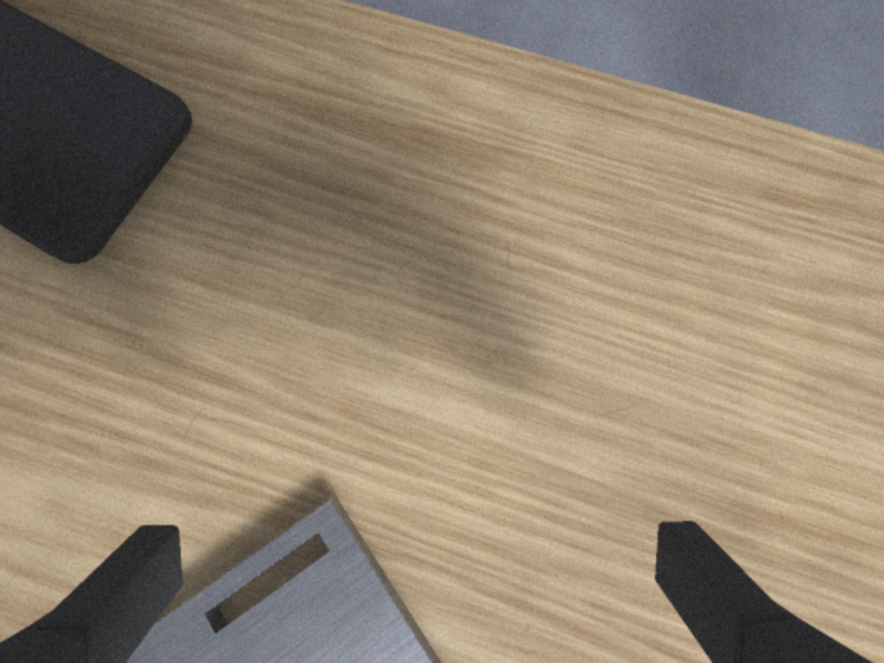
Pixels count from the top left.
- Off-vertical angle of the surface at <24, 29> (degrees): 90 deg
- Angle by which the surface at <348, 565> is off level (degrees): 0 deg
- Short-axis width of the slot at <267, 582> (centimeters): 0.6 centimeters
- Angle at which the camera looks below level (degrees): 77 deg
